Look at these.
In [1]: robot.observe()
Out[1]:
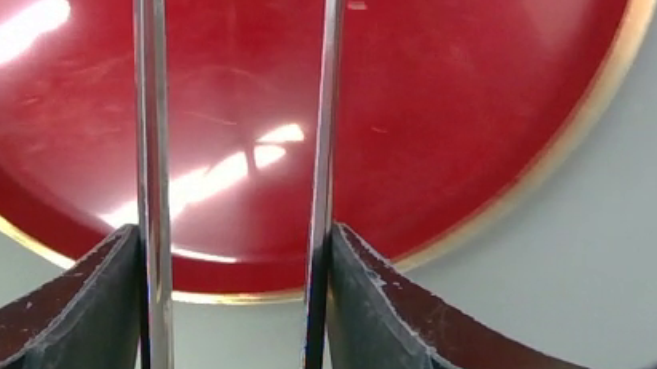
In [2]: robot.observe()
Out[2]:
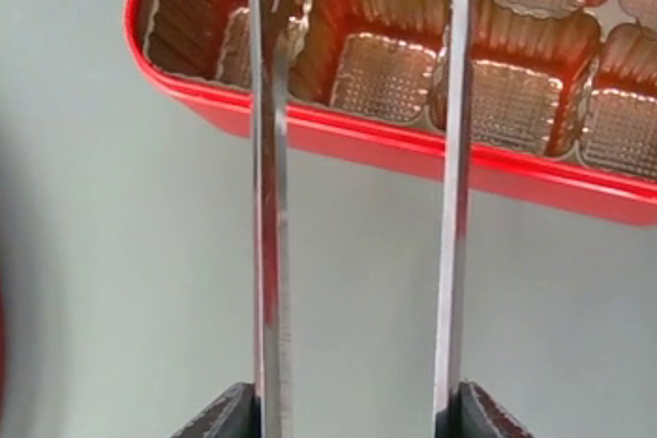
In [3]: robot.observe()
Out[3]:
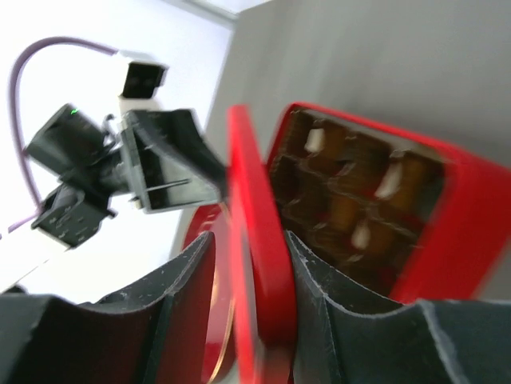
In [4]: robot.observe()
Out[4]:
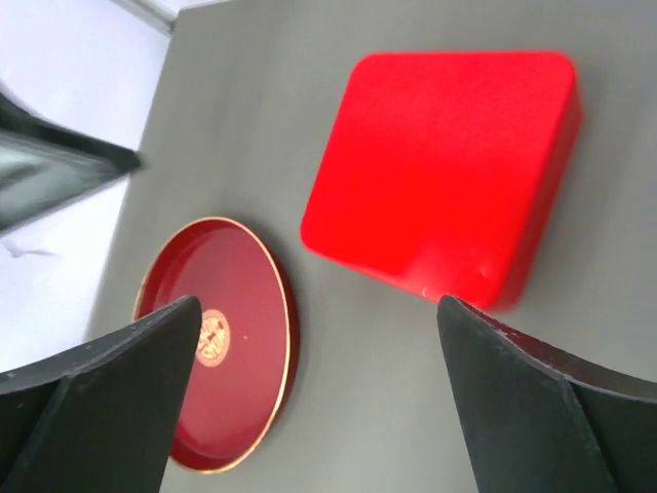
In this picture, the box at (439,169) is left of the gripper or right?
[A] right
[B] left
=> A
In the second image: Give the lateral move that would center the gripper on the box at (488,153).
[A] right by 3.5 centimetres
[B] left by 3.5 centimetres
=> A
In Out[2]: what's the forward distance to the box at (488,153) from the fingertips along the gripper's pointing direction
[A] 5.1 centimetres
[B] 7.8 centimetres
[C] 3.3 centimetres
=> B
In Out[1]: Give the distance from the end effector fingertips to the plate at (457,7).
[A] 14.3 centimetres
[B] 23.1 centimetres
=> A
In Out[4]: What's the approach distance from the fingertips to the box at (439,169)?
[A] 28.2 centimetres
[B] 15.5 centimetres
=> B
